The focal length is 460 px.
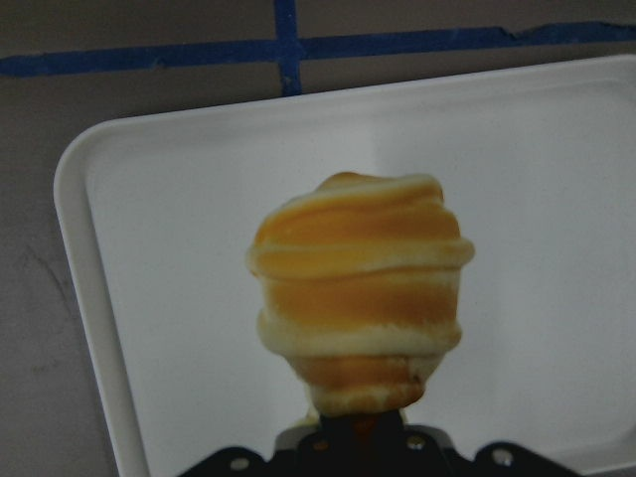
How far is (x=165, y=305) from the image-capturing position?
234 millimetres

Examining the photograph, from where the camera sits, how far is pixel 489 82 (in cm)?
22.5

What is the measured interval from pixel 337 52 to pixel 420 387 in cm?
16.2

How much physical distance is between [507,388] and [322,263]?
188 millimetres

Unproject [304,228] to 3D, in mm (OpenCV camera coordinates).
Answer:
(-5, -2, 123)

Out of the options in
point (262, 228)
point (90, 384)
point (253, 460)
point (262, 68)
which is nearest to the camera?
point (253, 460)

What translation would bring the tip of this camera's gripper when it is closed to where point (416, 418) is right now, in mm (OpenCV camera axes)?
(41, 42, 95)

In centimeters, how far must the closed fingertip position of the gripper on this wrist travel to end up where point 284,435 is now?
4.2

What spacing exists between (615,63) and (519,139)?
59 millimetres

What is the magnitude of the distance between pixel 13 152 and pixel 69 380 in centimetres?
11.8

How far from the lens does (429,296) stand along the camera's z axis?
4.86 inches

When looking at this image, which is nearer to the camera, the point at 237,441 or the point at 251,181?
the point at 251,181

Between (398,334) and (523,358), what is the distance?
0.548 feet

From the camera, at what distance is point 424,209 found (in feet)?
0.41

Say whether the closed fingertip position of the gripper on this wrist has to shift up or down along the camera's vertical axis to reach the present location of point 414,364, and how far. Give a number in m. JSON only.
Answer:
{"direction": "up", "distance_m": 0.025}

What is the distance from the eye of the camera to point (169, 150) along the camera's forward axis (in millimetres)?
221

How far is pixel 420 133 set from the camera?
9.00 inches

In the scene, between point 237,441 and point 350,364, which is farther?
point 237,441

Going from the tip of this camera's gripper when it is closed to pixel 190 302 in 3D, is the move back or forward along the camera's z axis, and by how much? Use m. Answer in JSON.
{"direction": "forward", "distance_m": 0.075}

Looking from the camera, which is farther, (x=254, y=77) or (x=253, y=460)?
(x=254, y=77)

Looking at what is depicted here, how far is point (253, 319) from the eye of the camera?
239 millimetres

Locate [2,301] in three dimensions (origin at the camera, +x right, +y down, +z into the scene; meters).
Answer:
(-0.162, 0.033, 0.230)

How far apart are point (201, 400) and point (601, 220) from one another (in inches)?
9.19

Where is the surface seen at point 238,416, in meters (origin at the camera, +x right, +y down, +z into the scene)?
(-0.046, 0.098, 0.247)

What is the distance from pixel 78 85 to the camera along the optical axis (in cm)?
21.5

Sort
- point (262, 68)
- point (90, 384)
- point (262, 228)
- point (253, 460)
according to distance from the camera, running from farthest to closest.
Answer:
point (90, 384), point (262, 68), point (262, 228), point (253, 460)

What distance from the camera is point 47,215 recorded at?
0.22 metres
